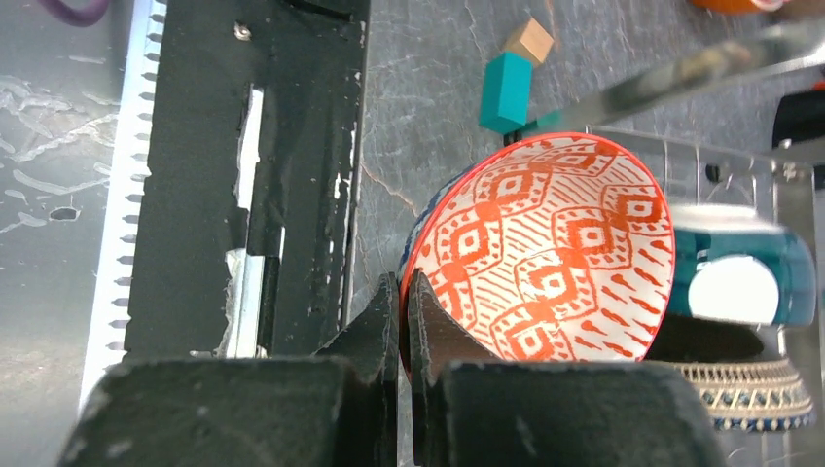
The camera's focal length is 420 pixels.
<question>With the gripper opened to 2.3 in, will the small wooden block at (528,43) fit between the fingers?
1. Yes 2. No</question>
<answer>1.</answer>
<question>Which is nearer to us in this shot, the small wooden block at (528,43) or the red-and-white patterned bowl at (540,247)?
1. the red-and-white patterned bowl 2. the small wooden block</question>
<answer>1.</answer>
